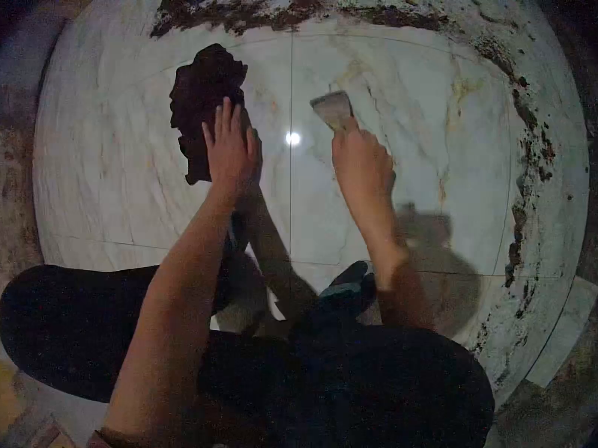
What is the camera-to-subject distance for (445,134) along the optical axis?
14.40 inches

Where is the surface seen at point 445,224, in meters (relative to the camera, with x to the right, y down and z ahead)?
(0.299, -0.007, 0.402)

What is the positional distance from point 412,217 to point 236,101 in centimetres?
40.8

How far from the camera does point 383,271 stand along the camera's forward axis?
27.3 cm

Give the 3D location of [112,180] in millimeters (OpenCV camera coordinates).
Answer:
(-556, -148, 514)

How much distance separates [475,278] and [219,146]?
618mm

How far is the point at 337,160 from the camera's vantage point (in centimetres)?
31.5

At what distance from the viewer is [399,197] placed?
410mm

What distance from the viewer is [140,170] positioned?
49.5cm

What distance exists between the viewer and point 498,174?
14.08 inches

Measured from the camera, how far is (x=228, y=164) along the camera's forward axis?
1.244ft

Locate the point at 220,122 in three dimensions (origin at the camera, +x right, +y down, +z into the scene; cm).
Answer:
(-14.5, -19.6, 38.8)

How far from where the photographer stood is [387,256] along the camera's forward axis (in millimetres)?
272

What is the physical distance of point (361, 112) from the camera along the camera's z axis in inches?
15.28
